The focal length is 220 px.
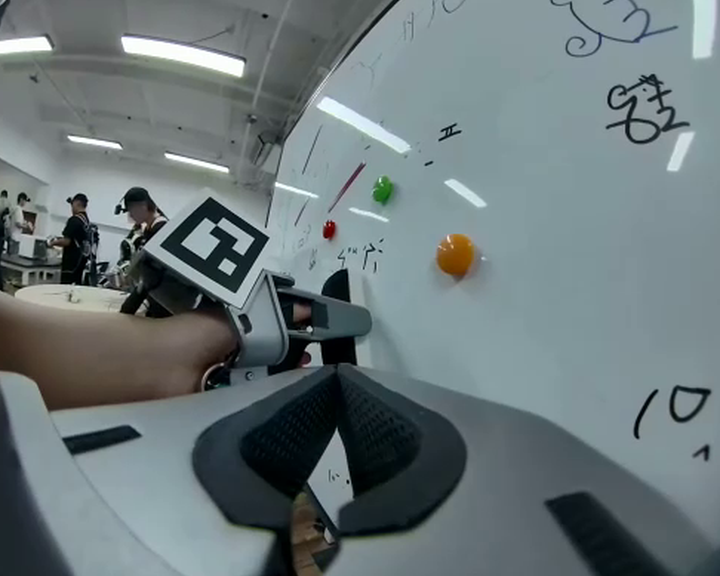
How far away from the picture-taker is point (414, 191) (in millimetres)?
200

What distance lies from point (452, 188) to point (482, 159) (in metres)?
0.03

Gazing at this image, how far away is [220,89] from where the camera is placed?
6.592 ft

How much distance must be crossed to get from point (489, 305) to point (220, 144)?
4.82 meters

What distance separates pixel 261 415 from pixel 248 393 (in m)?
0.01

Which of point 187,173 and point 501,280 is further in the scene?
point 187,173

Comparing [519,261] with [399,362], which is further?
[399,362]

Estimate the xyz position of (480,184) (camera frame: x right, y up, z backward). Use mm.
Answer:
(91, 74, -145)

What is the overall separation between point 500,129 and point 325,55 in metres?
2.79

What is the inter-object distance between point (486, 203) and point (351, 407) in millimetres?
153

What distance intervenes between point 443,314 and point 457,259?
0.04m

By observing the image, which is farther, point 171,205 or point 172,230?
point 171,205

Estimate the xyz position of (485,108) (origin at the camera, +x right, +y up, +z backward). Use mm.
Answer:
(106, 140, -136)

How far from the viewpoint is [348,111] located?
0.33 meters

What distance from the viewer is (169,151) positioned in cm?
309.2

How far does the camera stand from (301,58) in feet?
5.67

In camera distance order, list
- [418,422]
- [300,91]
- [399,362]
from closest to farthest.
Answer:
[418,422]
[399,362]
[300,91]

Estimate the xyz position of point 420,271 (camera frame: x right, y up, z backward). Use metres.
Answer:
(0.051, 0.013, -0.189)

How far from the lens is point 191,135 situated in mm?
2812

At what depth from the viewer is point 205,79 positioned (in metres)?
1.77

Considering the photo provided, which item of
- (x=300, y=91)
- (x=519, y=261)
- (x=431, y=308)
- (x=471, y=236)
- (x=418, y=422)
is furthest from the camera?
(x=300, y=91)

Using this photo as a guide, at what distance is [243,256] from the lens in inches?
5.01

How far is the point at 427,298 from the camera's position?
0.18 meters
